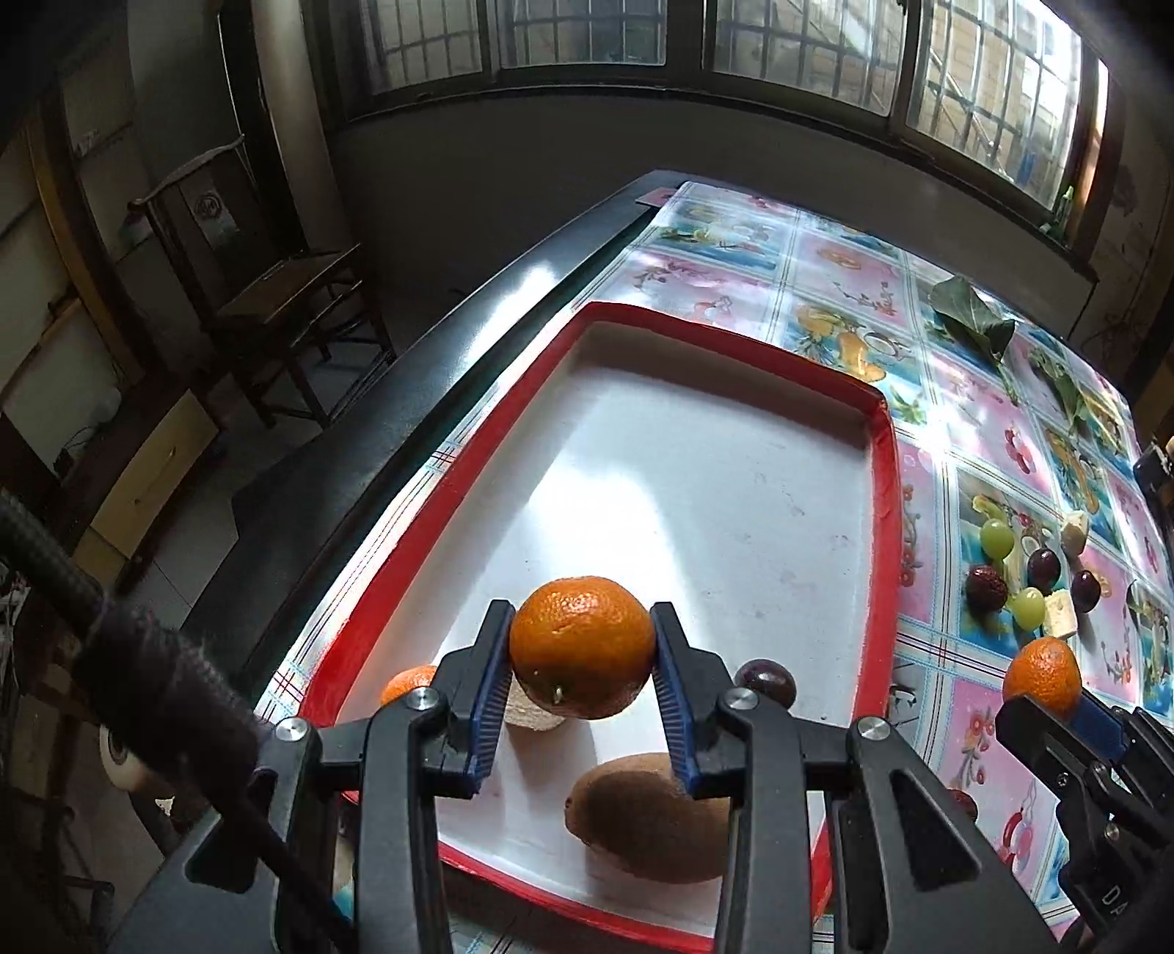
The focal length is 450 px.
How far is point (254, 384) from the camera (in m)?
1.243
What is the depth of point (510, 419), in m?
0.232
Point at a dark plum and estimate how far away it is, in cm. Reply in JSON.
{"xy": [767, 681], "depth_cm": 14.5}
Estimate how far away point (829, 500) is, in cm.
21.8
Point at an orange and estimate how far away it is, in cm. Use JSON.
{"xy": [582, 646], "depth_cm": 9.5}
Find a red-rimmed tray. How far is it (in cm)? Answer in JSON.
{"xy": [890, 514], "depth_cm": 18.7}
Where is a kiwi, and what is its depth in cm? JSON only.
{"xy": [646, 819], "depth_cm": 10.7}
